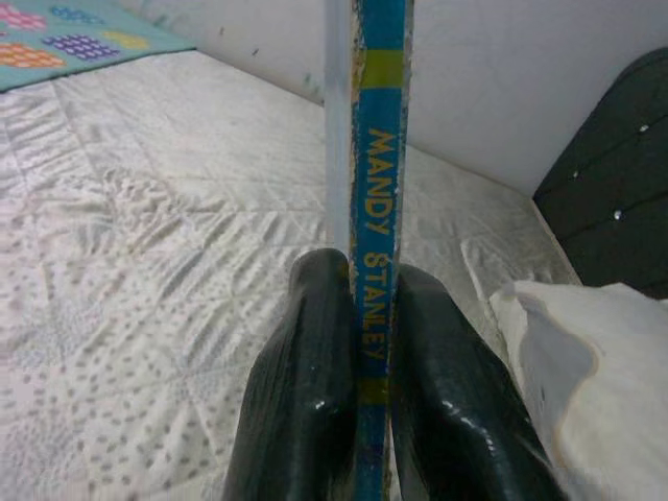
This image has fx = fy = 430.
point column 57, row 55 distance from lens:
92 cm.
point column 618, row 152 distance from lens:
106 cm.
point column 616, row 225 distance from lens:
97 cm.
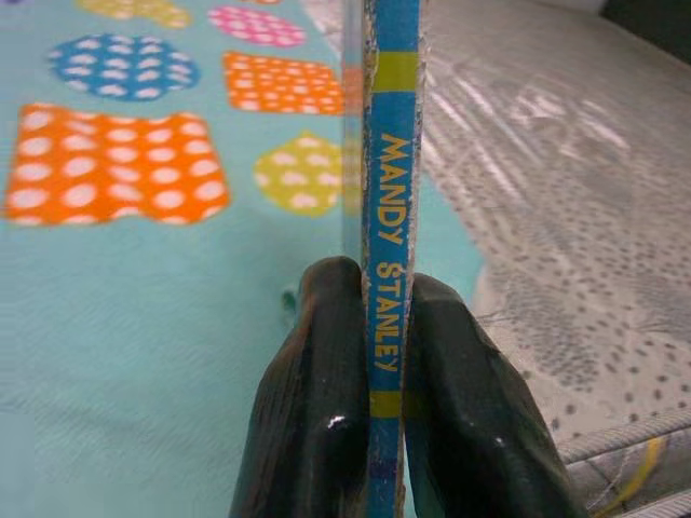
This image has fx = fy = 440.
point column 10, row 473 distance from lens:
17 cm.
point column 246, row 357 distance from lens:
23 cm.
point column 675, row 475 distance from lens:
29 cm.
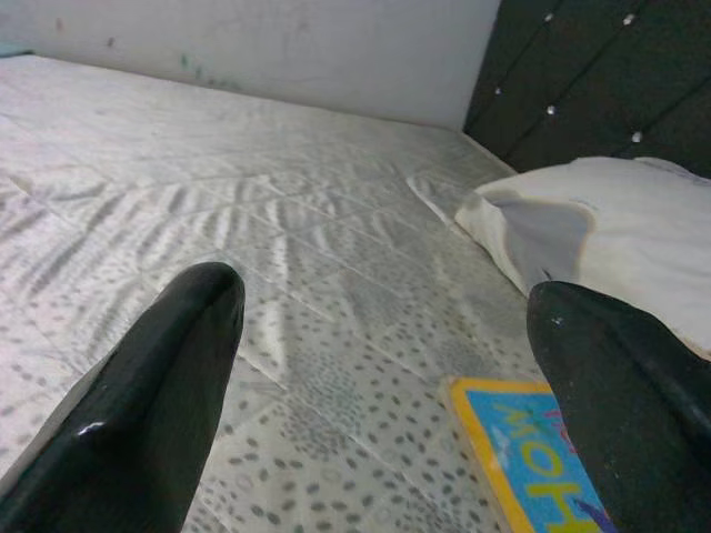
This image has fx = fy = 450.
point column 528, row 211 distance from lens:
57 cm.
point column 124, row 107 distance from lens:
91 cm.
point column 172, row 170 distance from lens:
68 cm.
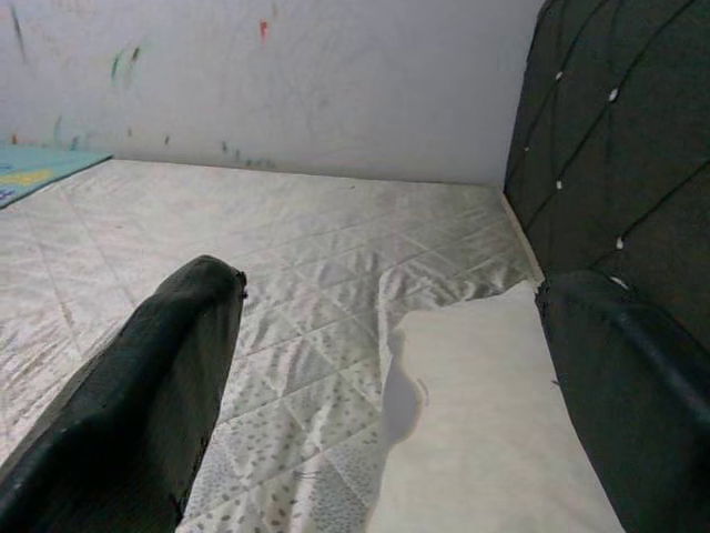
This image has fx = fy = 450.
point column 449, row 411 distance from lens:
41 cm.
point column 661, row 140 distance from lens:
54 cm.
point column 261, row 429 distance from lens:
56 cm.
